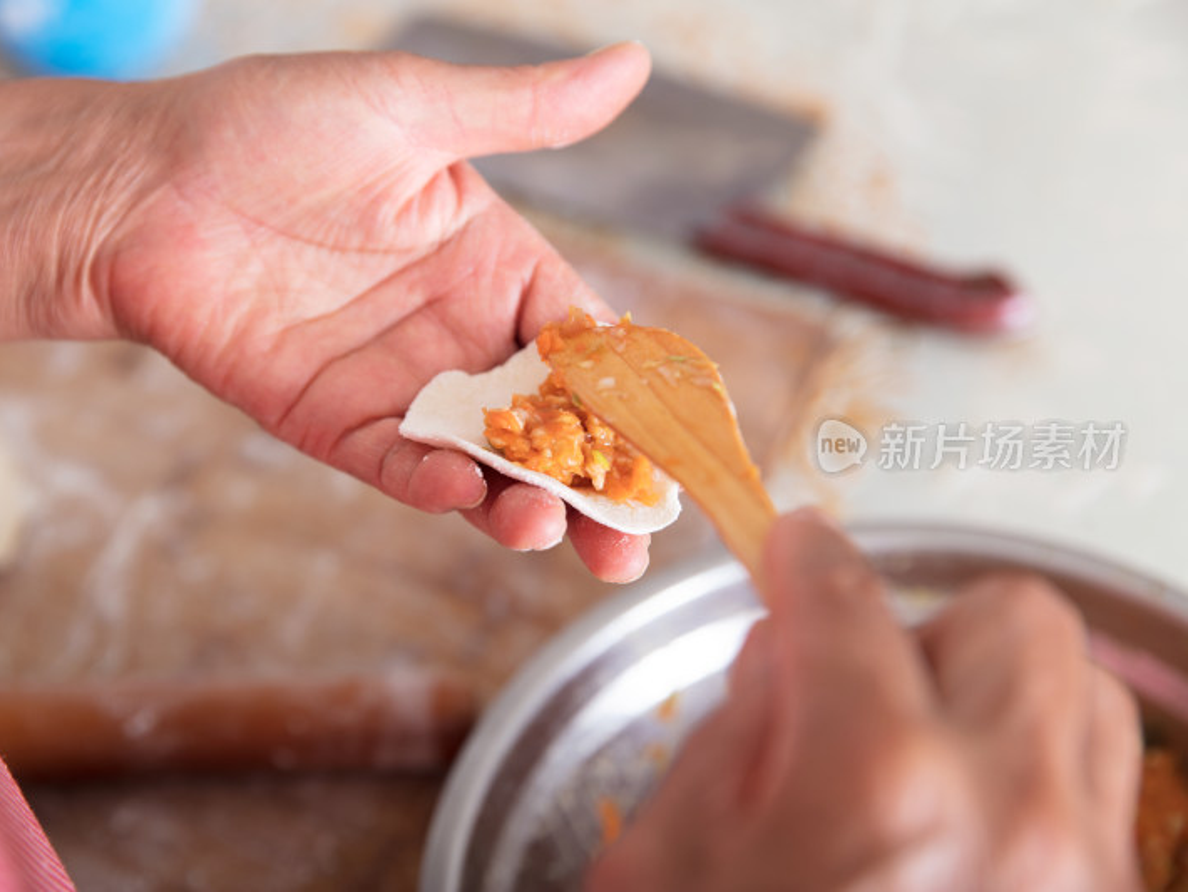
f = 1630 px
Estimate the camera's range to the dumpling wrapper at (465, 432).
approx. 44.4 cm
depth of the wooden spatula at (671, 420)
approx. 42.7 cm
